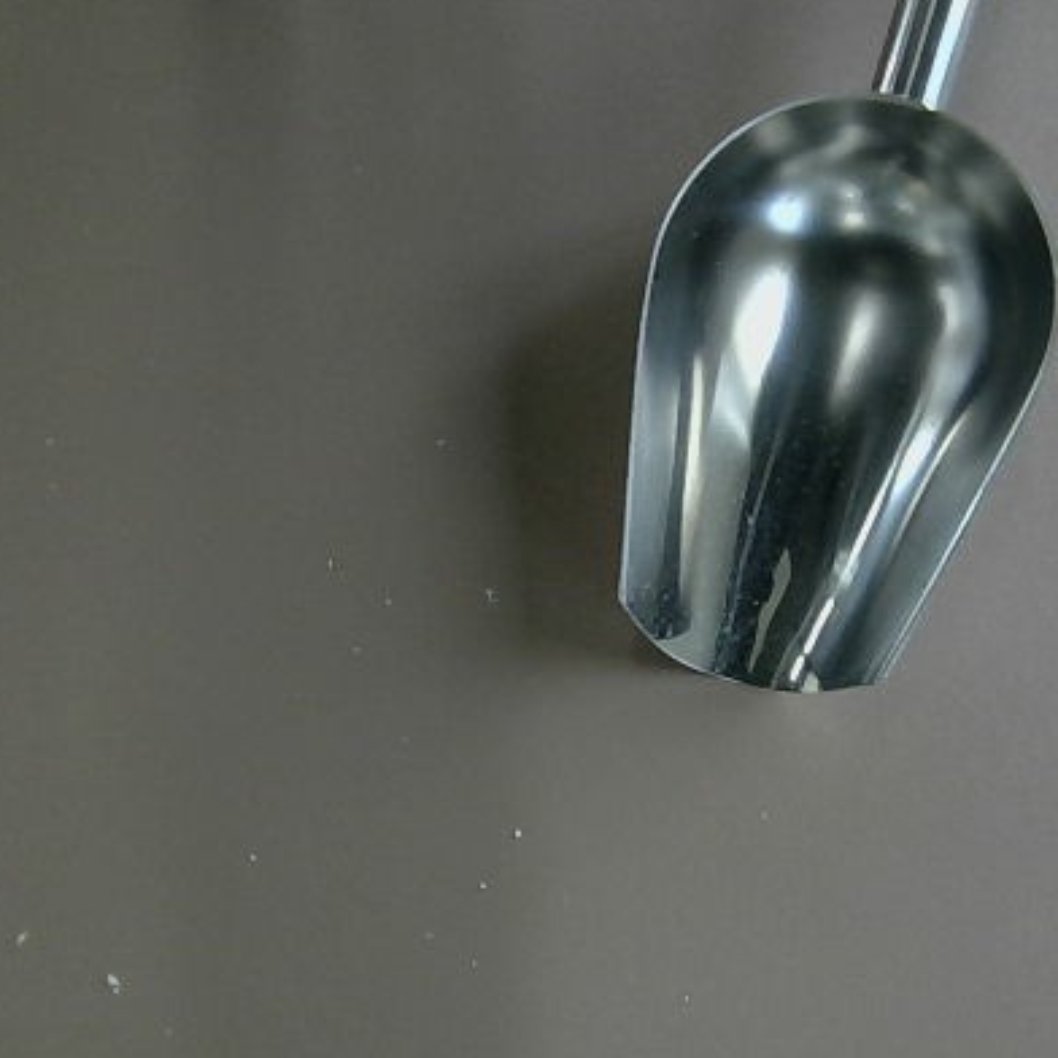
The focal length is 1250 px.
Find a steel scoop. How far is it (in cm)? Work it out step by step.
Pixel: (848, 311)
Edge pixels: (657, 245), (1052, 306)
Apparent span = √((1052 - 657)² + (306 - 245)²) = 400 px
Actual span ≈ 9.6 cm
Distance from the camera = focal length × actual span / apparent span = 1250 × 9.6 / 400 = 30.0 cm
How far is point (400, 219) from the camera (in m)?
0.342
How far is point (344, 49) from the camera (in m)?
0.344
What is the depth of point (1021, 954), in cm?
33.1
